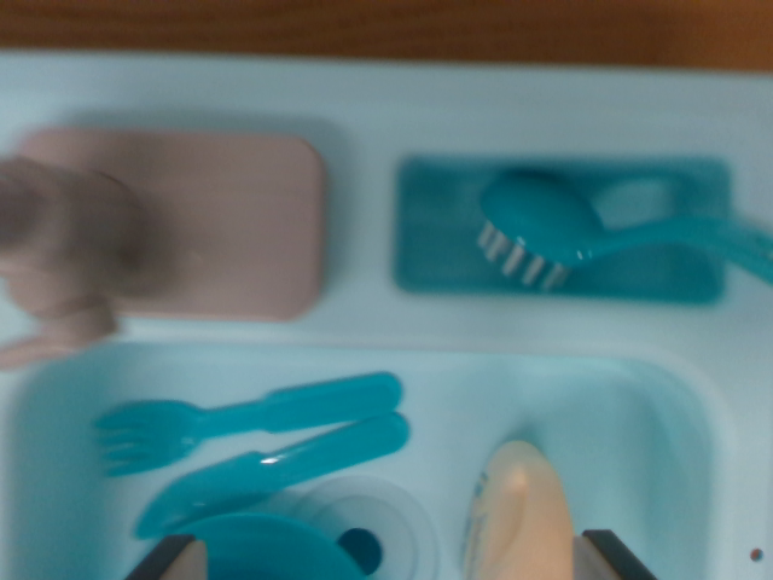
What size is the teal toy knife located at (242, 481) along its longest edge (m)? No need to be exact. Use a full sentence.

The object referred to as the teal toy knife located at (242, 481) is roughly 0.10 meters long.

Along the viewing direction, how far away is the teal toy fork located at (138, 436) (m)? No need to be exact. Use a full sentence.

The distance from the camera to the teal toy fork located at (138, 436) is 0.27 meters.

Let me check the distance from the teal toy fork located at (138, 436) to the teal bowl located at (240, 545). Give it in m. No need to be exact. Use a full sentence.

A straight line from the teal toy fork located at (138, 436) to the teal bowl located at (240, 545) would be 0.05 meters long.

